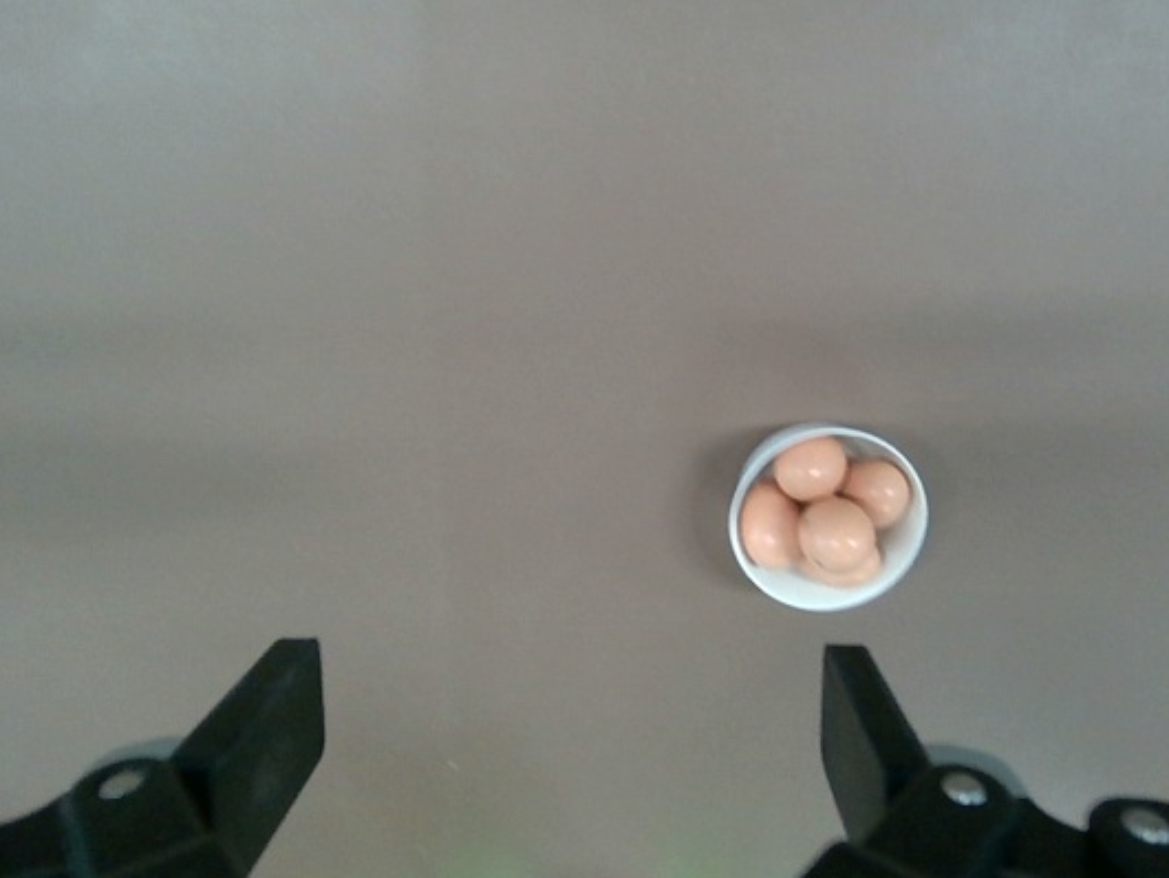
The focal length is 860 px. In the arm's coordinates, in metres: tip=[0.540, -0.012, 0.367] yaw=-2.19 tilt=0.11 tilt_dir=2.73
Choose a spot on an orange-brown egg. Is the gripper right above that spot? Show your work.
Orange-brown egg: at (878, 486)
Going straight down, the gripper lands at: (597, 314)
Offset right in the picture ≈ 0.166 m
Offset up in the picture ≈ -0.098 m
Picture right, in the arm's axes = (cos(yaw), sin(yaw)) = (cos(-2.19), sin(-2.19)) = (-0.580, -0.814)
Picture up, in the arm's axes = (-sin(yaw), cos(yaw)) = (0.814, -0.580)
Move = offset right * picture right + offset up * picture up = 0.166 * (-0.580, -0.814) + (-0.098) * (0.814, -0.580) = (-0.176, -0.078) m
New position = tip + move = (0.540, -0.012) + (-0.176, -0.078) = (0.364, -0.090) m
Distance to move = sqrt((-0.176)^2 + (-0.078)^2) = 0.193 m
Lined up (within 0.02 m)? 0.193 >= 0.02, so no
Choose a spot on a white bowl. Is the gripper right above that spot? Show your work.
White bowl: at (903, 541)
Going straight down, the gripper lands at: (597, 314)
Offset right in the picture ≈ 0.184 m
Offset up in the picture ≈ -0.136 m
Picture right, in the arm's axes = (cos(yaw), sin(yaw)) = (cos(-2.19), sin(-2.19)) = (-0.580, -0.814)
Picture up, in the arm's axes = (-sin(yaw), cos(yaw)) = (0.814, -0.580)
Move = offset right * picture right + offset up * picture up = 0.184 * (-0.580, -0.814) + (-0.136) * (0.814, -0.580) = (-0.217, -0.071) m
New position = tip + move = (0.540, -0.012) + (-0.217, -0.071) = (0.323, -0.083) m
Distance to move = sqrt((-0.217)^2 + (-0.071)^2) = 0.228 m
Lined up (within 0.02 m)? 0.228 >= 0.02, so no
